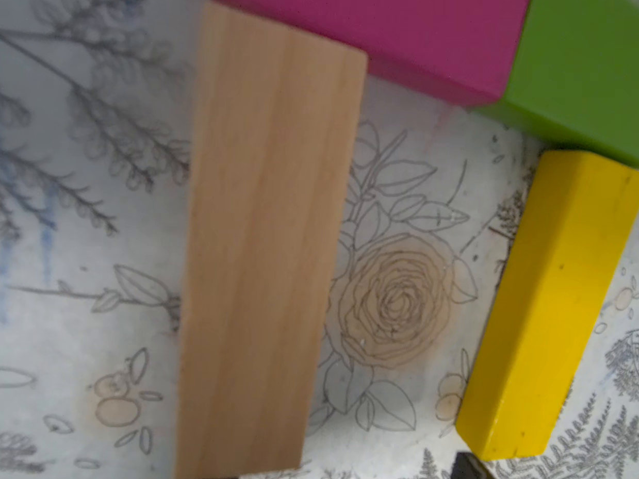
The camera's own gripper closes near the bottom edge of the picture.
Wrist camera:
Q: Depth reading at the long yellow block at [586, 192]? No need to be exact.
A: 94 millimetres.
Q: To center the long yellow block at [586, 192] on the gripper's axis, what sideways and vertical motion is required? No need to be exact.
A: 64 millimetres to the right / 65 millimetres up.
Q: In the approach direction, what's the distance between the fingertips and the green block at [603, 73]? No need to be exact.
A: 34 millimetres.
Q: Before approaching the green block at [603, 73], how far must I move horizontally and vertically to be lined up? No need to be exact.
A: 62 millimetres to the right / 91 millimetres up.
